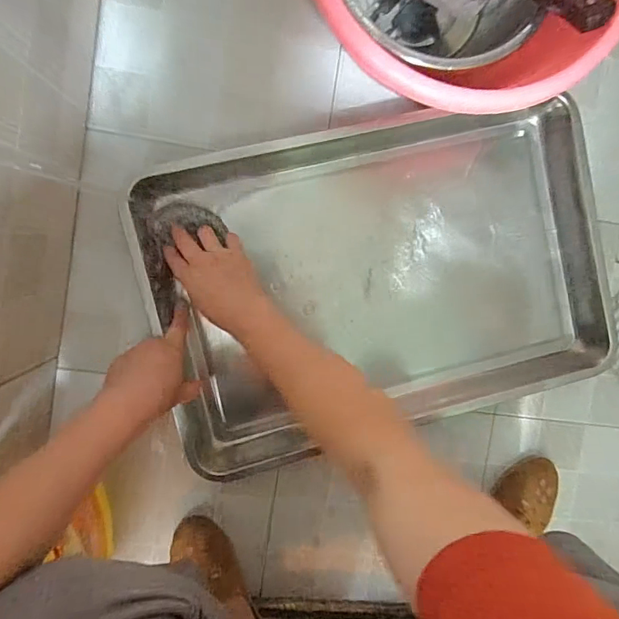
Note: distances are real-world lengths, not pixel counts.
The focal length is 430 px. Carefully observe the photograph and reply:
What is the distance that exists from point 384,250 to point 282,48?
29.3cm

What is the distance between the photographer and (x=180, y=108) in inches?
20.54

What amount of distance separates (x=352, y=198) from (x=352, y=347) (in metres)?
0.198

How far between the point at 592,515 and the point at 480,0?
2.394 ft

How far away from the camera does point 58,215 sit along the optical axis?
47.3 cm

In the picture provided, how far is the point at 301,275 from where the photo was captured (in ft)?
1.887

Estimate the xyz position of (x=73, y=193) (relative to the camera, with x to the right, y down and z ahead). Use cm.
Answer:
(-27.7, -13.7, 49.9)

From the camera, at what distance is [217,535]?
1.926 feet

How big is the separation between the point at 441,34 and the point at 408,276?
0.344 metres

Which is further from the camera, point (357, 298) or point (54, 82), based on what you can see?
point (357, 298)

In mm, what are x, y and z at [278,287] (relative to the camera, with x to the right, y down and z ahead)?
(-41, -31, 573)

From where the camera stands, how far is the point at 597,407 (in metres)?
0.655

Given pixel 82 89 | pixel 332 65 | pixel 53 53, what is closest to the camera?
pixel 53 53

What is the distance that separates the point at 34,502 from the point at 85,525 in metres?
0.212

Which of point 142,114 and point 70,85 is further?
point 142,114

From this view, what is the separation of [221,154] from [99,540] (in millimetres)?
478

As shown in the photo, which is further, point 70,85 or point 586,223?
point 586,223

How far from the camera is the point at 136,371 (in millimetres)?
439

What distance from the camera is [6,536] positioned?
0.290m

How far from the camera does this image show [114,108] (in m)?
0.502

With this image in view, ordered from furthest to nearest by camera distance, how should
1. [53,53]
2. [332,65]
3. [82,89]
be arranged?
1. [332,65]
2. [82,89]
3. [53,53]

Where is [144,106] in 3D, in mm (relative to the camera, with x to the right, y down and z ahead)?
(-201, -247, 511)

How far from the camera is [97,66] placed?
1.628 ft
